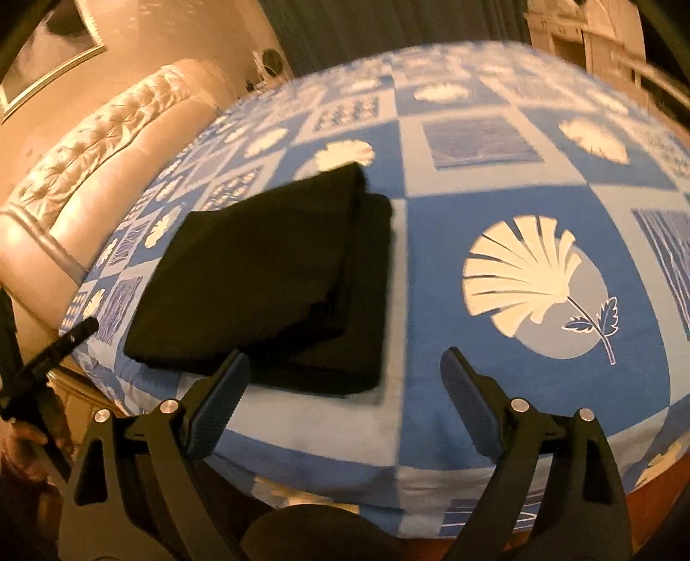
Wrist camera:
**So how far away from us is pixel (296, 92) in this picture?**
I'd say 928 mm.

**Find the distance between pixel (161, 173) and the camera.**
Approximately 943 mm.

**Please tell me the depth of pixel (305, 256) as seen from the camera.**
Around 183 mm.

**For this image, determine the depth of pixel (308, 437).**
Depth: 155 mm.

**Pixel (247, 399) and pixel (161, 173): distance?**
It comes to 1232 mm.

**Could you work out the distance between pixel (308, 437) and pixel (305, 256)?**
Somewhere around 126 mm.

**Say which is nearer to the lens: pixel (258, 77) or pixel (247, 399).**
Pixel (247, 399).

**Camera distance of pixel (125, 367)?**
272 mm, roughly.

